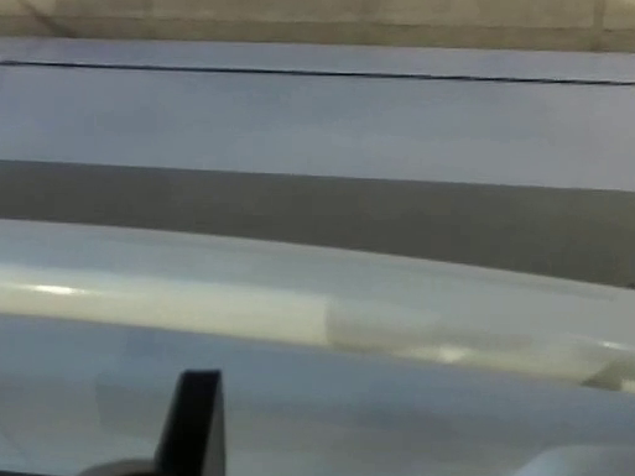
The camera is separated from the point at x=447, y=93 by sixty-five centimetres.
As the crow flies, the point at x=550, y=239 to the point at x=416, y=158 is thirteen centimetres.
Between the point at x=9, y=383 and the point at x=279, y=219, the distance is sixteen centimetres.
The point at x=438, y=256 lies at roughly thirty-six centimetres from the camera.
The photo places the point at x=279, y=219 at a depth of forty centimetres.
